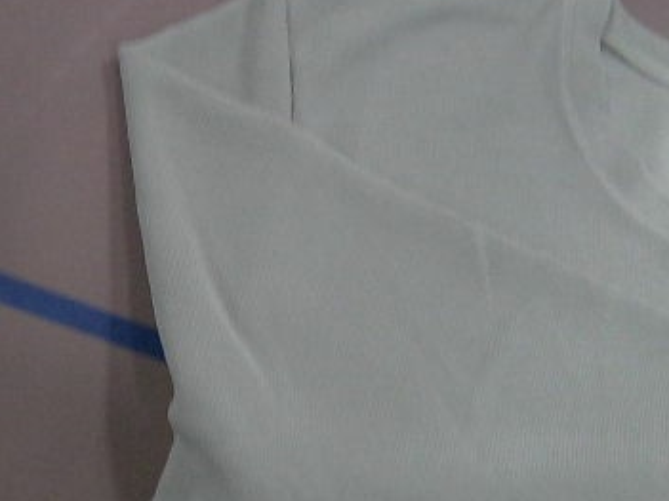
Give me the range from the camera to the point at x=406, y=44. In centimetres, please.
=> 38.5 centimeters.
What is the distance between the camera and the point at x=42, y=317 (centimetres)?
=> 29.2 centimeters.
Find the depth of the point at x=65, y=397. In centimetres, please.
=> 28.7 centimeters.
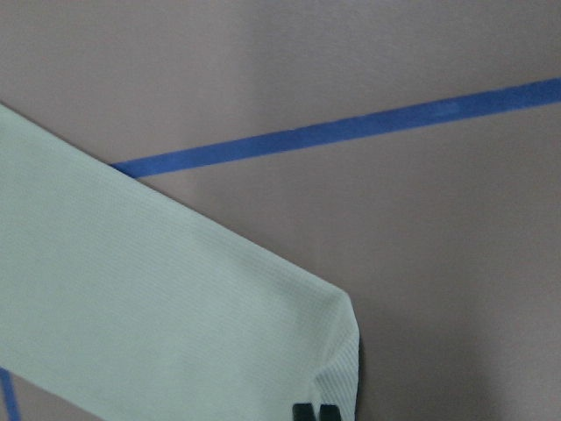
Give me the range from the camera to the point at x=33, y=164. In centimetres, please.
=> 23.3 centimeters.
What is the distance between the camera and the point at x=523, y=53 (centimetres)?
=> 17.1 centimeters.
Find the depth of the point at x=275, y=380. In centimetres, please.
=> 21.3 centimeters.
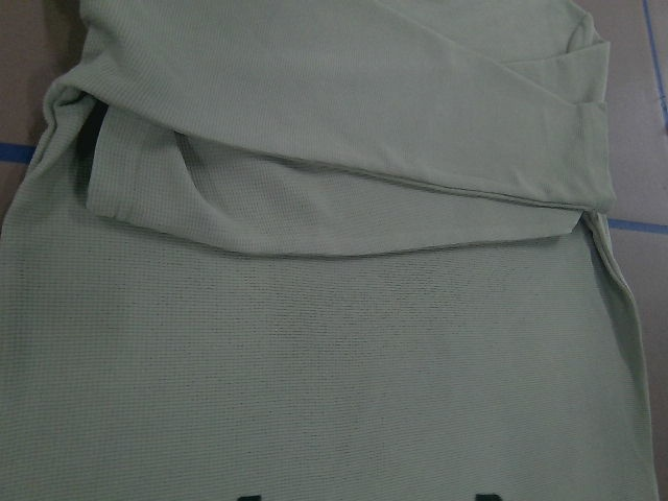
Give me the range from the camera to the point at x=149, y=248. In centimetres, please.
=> 27.3 centimeters.
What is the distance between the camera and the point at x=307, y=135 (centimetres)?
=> 33.4 centimeters.
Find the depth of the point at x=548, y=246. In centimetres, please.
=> 44.3 centimeters.
